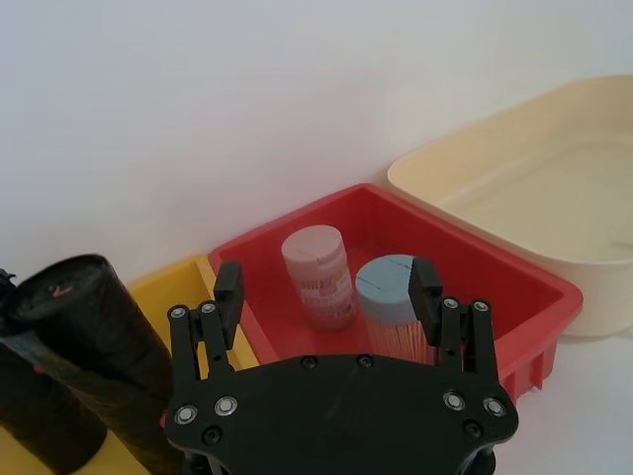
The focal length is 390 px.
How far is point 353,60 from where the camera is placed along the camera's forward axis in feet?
1.229

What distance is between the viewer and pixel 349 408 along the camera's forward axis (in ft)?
0.338

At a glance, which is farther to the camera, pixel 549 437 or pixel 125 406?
pixel 549 437

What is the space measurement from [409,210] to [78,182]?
276mm

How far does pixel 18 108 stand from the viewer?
272 millimetres

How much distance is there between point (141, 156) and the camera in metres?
0.318

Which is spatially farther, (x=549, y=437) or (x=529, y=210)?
(x=529, y=210)

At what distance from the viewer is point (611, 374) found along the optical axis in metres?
0.261

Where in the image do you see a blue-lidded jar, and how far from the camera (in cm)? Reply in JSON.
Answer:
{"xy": [388, 287], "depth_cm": 24.7}

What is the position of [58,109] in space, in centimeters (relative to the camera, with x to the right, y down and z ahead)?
(-18.8, -9.5, 28.2)

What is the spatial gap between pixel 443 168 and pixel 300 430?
16.05 inches

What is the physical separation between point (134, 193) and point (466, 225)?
0.271m

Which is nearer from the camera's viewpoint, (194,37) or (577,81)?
(194,37)

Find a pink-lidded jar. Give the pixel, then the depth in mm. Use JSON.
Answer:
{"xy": [315, 268], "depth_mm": 298}

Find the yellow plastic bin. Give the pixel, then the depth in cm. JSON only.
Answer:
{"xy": [180, 282], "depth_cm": 35.6}

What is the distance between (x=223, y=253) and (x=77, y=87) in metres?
0.174

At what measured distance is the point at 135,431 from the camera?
208 mm

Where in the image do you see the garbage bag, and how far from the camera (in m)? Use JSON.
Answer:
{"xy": [94, 341], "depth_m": 0.175}

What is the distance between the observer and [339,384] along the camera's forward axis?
4.31 inches

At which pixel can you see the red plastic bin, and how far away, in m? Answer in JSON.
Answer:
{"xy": [539, 298], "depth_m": 0.247}

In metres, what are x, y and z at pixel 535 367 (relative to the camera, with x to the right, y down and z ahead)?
(0.136, 0.080, 0.239)

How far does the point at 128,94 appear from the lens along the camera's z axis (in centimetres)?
30.0
